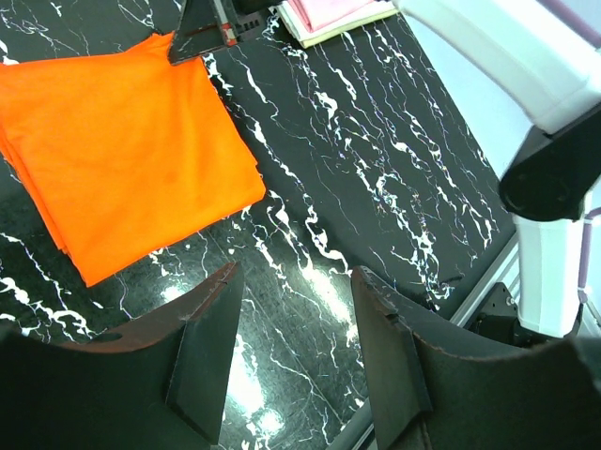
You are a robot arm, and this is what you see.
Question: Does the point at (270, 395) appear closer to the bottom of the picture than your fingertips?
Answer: Yes.

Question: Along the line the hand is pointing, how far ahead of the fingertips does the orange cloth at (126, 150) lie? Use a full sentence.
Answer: The remaining forward travel before the fingers are even with the orange cloth at (126, 150) is 20.9 centimeters.

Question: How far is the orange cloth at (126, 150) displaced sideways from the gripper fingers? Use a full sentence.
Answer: With respect to the gripper tips, the lateral displacement of the orange cloth at (126, 150) is 17.3 centimeters left.

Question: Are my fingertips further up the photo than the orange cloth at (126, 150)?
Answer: No.

